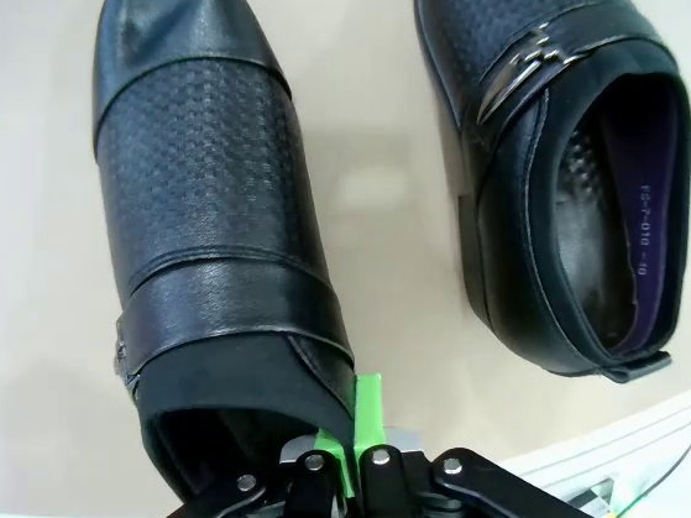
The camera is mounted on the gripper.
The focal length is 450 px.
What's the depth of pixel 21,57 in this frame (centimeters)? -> approximately 16.7 centimeters
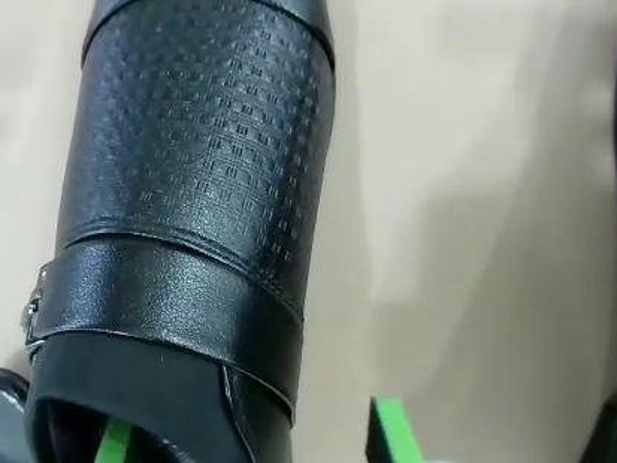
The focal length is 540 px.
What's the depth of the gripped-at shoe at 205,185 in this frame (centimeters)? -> approximately 11.5 centimeters
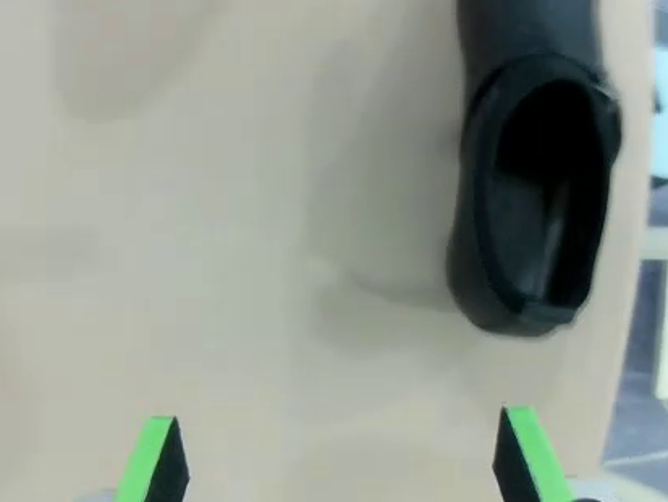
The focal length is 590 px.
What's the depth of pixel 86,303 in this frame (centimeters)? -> approximately 33.6 centimeters
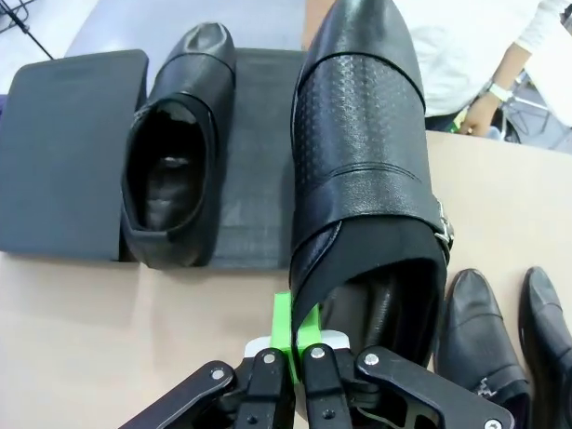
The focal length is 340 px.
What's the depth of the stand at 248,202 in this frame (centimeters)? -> approximately 32.8 centimeters
